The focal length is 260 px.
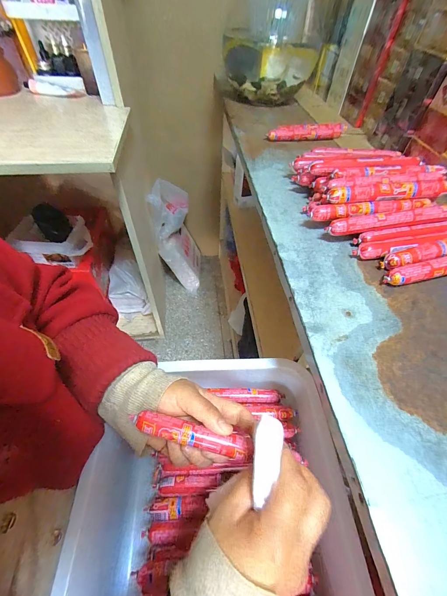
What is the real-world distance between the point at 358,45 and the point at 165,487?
3.052 feet

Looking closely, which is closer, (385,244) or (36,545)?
(36,545)

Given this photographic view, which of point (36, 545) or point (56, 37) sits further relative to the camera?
point (56, 37)

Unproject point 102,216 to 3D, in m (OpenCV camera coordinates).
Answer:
(-0.534, -0.360, 1.140)

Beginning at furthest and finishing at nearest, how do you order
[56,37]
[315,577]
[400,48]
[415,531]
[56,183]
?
[56,183], [56,37], [400,48], [315,577], [415,531]

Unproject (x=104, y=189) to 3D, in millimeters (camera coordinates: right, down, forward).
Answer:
(-481, -438, 1046)

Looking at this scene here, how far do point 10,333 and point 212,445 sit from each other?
187mm

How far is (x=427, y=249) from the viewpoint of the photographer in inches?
11.49

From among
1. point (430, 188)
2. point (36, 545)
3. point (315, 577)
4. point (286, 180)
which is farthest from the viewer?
point (286, 180)

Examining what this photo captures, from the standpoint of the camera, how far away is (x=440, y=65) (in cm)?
40.7

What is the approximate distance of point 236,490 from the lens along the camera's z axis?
0.200 metres

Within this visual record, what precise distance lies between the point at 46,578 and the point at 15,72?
1017 millimetres

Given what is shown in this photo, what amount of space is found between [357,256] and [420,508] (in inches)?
9.21

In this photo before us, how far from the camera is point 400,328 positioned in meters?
0.250

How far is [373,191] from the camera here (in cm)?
32.1

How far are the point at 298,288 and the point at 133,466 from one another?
1.022 ft

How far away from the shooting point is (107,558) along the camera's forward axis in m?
0.276

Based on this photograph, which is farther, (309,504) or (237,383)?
(237,383)

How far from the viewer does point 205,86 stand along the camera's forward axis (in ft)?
2.627

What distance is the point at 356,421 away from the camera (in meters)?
0.195

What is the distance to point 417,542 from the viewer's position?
0.153 meters

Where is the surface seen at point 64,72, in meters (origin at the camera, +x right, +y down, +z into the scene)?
(-0.424, -0.600, 0.689)

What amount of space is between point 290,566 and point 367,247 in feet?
0.965
